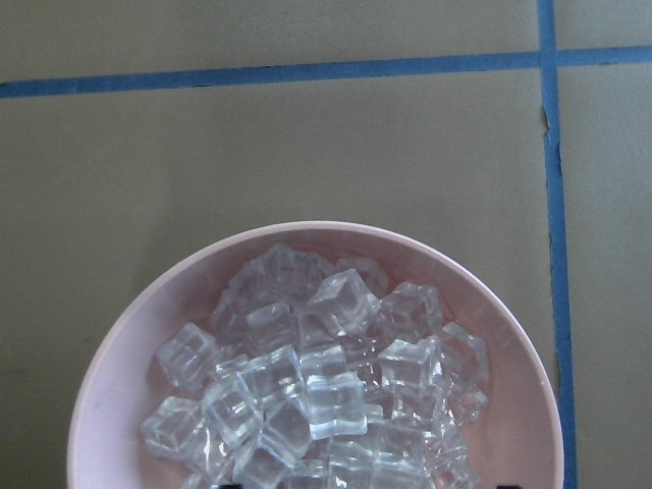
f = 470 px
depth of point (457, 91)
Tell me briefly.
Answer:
Around 28.8 centimetres.
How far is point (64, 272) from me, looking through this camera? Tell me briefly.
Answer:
Depth: 28.8 centimetres.
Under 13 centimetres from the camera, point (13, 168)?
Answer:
No
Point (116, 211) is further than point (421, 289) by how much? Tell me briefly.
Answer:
By about 5.8 centimetres.
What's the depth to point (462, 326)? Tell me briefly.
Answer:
Around 22.9 centimetres.
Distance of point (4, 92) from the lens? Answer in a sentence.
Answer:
That's 28.6 centimetres.
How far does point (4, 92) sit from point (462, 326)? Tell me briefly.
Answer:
Straight line: 30.0 centimetres.
